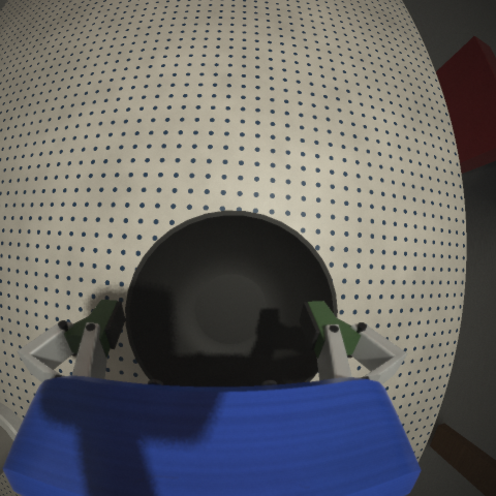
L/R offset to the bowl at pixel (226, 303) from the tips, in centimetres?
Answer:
1.0 cm right
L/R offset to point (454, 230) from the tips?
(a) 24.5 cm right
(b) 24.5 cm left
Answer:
a
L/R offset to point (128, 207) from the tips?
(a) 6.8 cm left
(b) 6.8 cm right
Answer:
a
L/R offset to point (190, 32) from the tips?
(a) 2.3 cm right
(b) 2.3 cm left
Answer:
b
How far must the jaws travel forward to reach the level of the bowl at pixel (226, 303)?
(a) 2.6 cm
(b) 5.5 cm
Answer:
b
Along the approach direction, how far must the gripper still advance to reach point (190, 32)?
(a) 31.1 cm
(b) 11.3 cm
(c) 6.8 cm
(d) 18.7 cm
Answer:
d
